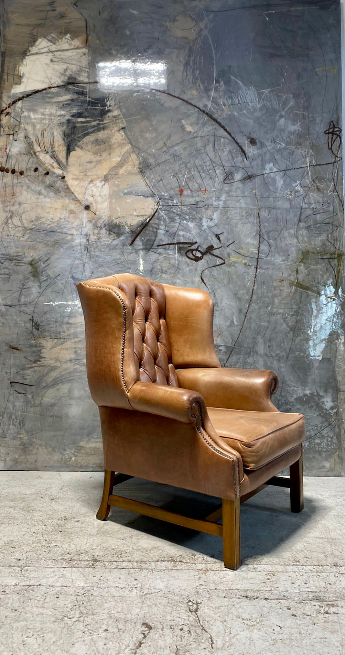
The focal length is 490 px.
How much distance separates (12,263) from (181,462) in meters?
1.82

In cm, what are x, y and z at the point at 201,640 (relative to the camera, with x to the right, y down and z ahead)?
(8, 91, 141)

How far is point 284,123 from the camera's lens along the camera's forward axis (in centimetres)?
302

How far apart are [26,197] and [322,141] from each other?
1.88m

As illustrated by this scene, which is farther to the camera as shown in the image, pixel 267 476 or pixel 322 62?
pixel 322 62

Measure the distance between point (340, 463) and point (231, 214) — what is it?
5.46 feet

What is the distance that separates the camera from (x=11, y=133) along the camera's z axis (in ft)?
10.2

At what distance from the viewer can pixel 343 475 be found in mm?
2949

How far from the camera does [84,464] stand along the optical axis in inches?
120

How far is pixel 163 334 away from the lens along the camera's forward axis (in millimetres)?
2602

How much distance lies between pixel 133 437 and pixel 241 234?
4.97 feet

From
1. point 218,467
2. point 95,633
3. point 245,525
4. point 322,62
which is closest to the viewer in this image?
point 95,633

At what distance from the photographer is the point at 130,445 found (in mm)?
2152

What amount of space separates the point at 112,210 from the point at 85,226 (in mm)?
200

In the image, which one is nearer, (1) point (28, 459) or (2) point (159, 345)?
(2) point (159, 345)

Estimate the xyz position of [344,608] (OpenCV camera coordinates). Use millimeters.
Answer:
(547, 897, 1551)

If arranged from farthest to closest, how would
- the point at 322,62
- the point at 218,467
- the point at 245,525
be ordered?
the point at 322,62 > the point at 245,525 > the point at 218,467

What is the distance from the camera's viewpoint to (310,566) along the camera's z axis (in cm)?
184

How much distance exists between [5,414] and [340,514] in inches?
80.4

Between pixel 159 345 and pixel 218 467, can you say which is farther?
pixel 159 345

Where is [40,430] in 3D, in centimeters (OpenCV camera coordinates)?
(-83, 65, 307)

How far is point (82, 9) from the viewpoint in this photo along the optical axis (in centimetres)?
309

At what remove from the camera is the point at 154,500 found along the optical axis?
2527 millimetres
